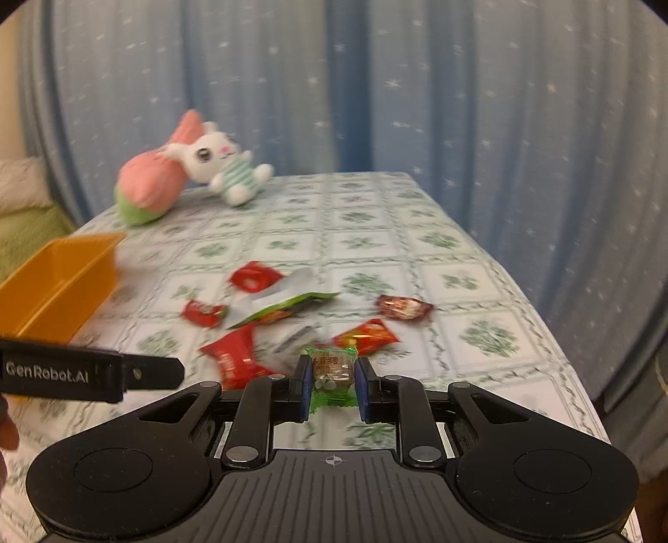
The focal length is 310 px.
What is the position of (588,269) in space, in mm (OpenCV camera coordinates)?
(811, -64, 745)

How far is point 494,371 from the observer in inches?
8.47

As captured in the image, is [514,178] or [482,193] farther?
[482,193]

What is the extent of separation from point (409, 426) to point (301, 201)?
1.650ft

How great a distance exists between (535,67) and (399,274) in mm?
630

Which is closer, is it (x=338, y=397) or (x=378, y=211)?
(x=338, y=397)

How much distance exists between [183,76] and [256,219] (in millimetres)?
666

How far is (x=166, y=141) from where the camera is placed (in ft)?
2.631

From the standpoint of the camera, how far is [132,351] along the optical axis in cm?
25.2

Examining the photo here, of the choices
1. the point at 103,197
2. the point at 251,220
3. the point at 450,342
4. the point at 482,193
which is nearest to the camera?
the point at 450,342

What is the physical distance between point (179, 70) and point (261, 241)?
0.752 metres

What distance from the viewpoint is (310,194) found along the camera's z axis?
56.2 cm

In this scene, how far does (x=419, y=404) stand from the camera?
0.078m

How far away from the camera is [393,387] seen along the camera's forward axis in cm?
9.4

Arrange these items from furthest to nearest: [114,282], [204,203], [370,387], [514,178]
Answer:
[514,178] → [204,203] → [114,282] → [370,387]

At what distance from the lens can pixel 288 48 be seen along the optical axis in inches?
21.60

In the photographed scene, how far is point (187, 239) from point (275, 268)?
0.605 ft

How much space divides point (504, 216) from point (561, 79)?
0.396 m

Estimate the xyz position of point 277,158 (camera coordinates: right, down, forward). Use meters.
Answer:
(-0.151, -0.350, 0.780)

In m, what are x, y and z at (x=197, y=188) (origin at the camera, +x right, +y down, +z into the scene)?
(-0.336, -0.249, 0.693)

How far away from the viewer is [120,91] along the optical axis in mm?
711

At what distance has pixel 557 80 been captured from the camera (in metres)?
0.436

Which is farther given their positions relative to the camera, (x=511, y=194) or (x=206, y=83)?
(x=206, y=83)
